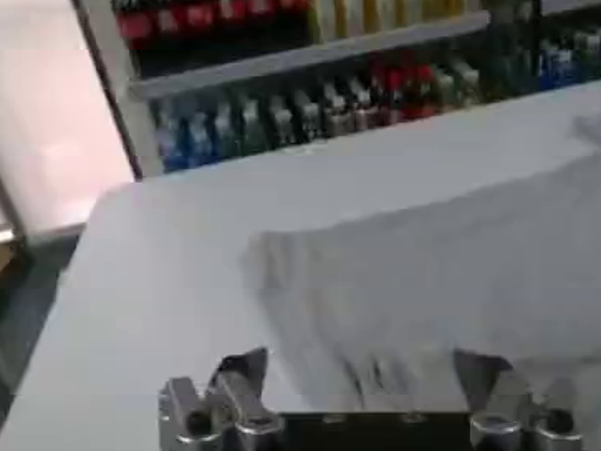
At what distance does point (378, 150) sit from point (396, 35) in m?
0.808

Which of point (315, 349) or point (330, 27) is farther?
point (330, 27)

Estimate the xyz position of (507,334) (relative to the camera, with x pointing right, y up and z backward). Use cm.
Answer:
(12.8, -6.7, -33.1)

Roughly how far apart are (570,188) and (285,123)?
97.7cm

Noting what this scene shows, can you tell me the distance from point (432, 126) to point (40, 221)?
5.963 feet

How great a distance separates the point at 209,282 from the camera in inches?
17.43

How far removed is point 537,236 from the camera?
41.2 cm

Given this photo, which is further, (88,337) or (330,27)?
(330,27)

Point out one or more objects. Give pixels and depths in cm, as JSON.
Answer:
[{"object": "shirt", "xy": [543, 282], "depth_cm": 36.4}, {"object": "table", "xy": [163, 282], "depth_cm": 45.5}]

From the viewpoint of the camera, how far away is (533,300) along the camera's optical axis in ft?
1.154

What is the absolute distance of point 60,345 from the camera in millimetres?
408

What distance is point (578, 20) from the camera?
1526 millimetres

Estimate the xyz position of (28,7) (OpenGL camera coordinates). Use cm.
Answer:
(-83.1, 66.8, -171.7)

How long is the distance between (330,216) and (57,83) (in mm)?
1639

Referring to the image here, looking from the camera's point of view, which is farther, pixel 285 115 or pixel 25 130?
pixel 25 130

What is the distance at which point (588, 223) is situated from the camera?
414 mm

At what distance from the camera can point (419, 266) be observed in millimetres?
408

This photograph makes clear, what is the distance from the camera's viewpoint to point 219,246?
19.19 inches
